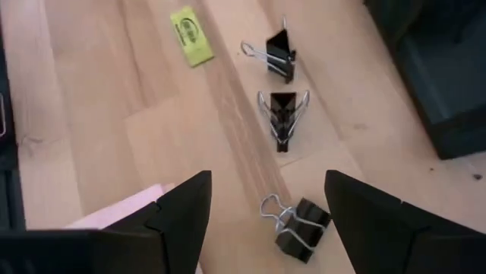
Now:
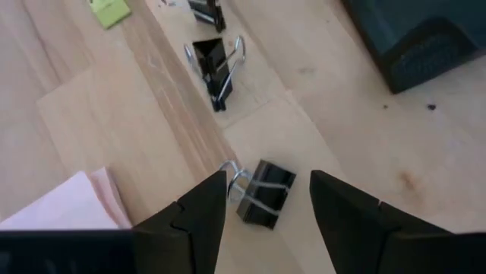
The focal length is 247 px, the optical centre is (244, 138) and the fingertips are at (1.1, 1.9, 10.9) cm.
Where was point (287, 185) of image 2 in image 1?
[323, 225]
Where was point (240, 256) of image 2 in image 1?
out of view
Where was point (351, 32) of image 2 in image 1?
[405, 100]
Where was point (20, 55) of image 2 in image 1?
[118, 78]
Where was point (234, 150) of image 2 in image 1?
[288, 187]
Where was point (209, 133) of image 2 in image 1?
[267, 169]
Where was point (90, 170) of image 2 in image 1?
[163, 184]
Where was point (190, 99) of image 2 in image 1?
[253, 135]
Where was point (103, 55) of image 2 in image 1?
[186, 88]
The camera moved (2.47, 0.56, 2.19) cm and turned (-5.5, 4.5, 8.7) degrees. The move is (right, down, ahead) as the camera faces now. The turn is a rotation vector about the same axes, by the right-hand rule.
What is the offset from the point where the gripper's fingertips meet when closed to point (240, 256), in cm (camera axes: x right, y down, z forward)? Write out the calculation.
Same point in image 1: out of view, so can't triangulate
Depth by eye: about 13.5 cm
Right of the camera = (x - centre x) * depth / focal length = (240 - 244) * 13.5 / 247 = -0.2 cm
Down from the camera = (y - centre y) * depth / focal length = (256 - 138) * 13.5 / 247 = 6.4 cm
From the fingertips = (right, down, depth) - fingertips = (-0.2, 6.4, 13.5) - (1.1, 1.9, 10.9) = (-1.3, 4.5, 2.6) cm
Between the fingers? no
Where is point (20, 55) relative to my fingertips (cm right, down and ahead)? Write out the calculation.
Same point in image 1: (118, 78)
Lens distortion: small
With the camera's turn undone = (118, 78) rotated by (5.5, -4.5, -8.7) degrees = (79, 72)
Shift in x = 79 - 20 = 59 px
Pixels from centre = 79 - 244 = -165 px
Depth = (focal length * move right - pixels from centre * move ahead) / shift = (247 * 2.47 - (-165) * 2.19) / 59 = (610.09 - (-361.35)) / 59 = 971.44 / 59 = 16.5 cm
Right of the camera = (x - centre x) * depth / focal length = (20 - 244) * 16.5 / 247 = -15.0 cm
Down from the camera = (y - centre y) * depth / focal length = (55 - 138) * 16.5 / 247 = -5.5 cm
From the fingertips = (right, down, depth) - fingertips = (-15.0, -5.5, 16.5) - (1.1, 1.9, 10.9) = (-16.1, -7.4, 5.6) cm
Between the fingers? no
